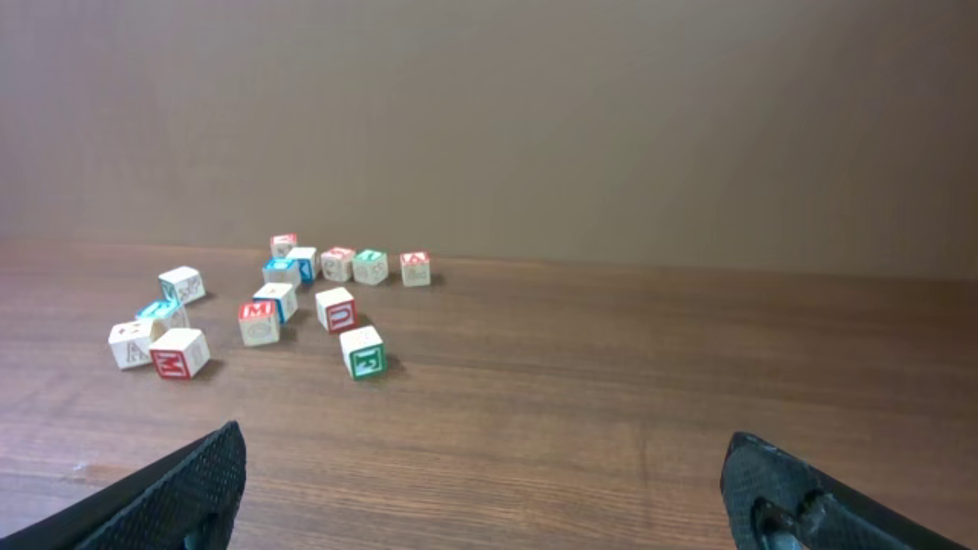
If the gripper visits the cat cube at x=178, y=352 and then comes home, is the homeward part of the trip rightward as seen from the wrist camera? -> Yes
Sorting the image centre and the soccer-ball cube at x=260, y=312 by x ascending, which comes first, the centre or the object? -> The object
